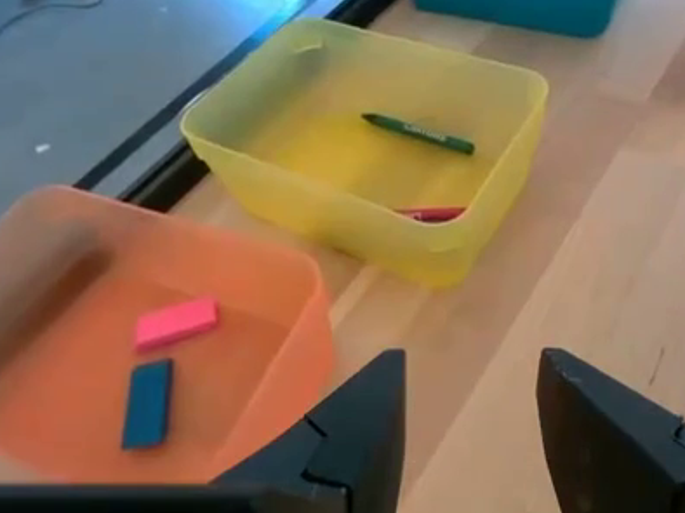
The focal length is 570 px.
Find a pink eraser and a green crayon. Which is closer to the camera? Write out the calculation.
Pink eraser: pixel (176, 324), depth ~ 32.1 cm
Green crayon: pixel (416, 133), depth ~ 39.2 cm
Compare the depths: 32.1 < 39.2
Closer: pink eraser
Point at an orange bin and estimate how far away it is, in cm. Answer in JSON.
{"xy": [33, 345], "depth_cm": 32.9}
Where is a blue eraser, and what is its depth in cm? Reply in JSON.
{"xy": [148, 402], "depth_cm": 29.5}
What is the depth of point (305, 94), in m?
0.41
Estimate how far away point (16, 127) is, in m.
1.95
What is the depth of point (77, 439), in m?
0.29
